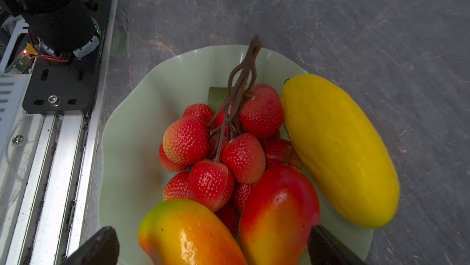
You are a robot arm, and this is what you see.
Numbering the items starting from the image's left edge, which gets number 1, the mango-shaped fruit @ [187, 242] or the yellow oblong fruit @ [337, 143]? the mango-shaped fruit
Was the camera aimed too far right to have the yellow oblong fruit @ [337, 143] centred? no
